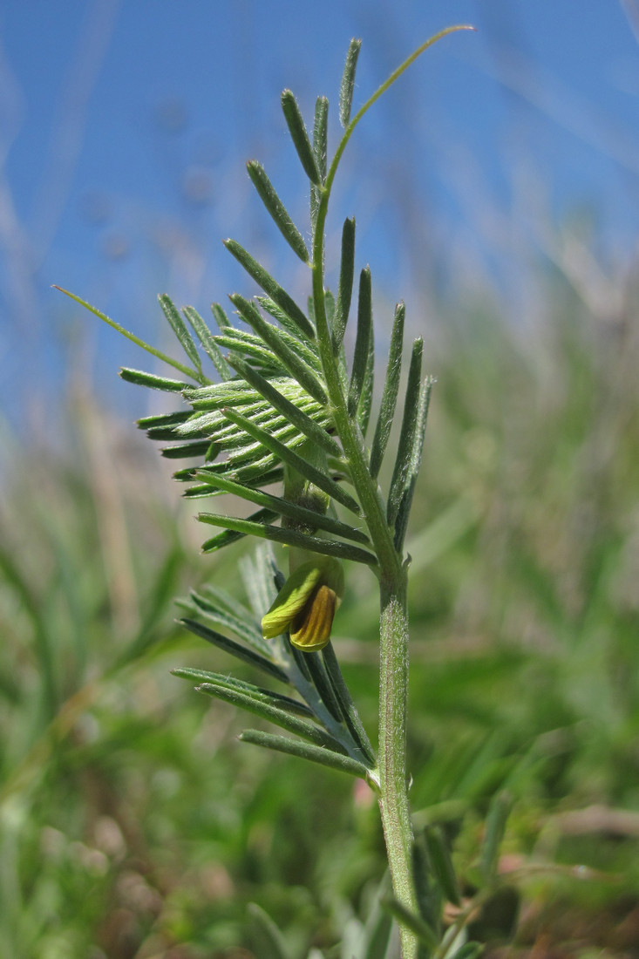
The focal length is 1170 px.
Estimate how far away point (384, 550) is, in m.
0.09
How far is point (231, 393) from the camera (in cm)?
9.1
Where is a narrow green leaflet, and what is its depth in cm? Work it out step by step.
Location: (406, 433)
Endpoints: (390, 524), (419, 337)
Span in the image = sqrt((419 - 390)^2 + (524 - 337)^2) = 189 px
True span: about 1.5 cm
Depth = focal length * true span / span in the image = 1170 * 1.5 / 189 = 9.3 cm
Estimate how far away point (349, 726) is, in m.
0.10
